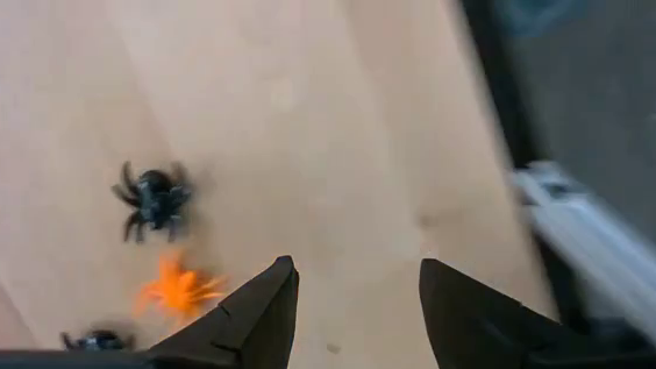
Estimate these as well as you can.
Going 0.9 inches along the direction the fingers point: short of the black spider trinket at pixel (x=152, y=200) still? Yes
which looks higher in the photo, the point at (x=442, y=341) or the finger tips The finger tips
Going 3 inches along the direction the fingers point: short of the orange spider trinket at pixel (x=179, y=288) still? No
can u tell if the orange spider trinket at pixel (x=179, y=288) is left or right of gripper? Left
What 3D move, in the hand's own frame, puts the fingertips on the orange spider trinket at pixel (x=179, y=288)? Left 2.8 inches; down 1.0 inches; forward 1.4 inches
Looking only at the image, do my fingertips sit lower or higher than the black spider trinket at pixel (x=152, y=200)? Lower
